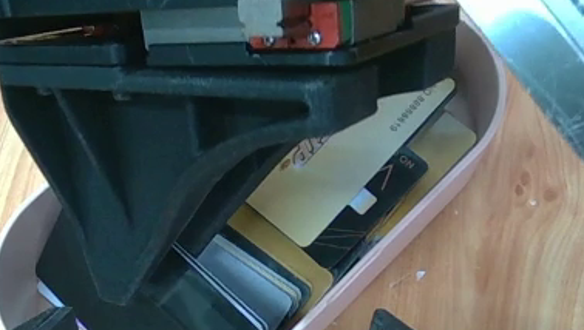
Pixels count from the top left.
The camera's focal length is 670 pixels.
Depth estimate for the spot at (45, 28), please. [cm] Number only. 16.0
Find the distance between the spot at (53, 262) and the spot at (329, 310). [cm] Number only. 10.0
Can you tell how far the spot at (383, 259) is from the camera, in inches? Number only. 9.0
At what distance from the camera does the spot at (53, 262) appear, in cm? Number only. 23.1
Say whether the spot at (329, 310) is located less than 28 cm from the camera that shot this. Yes
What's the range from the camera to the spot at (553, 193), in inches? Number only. 10.2
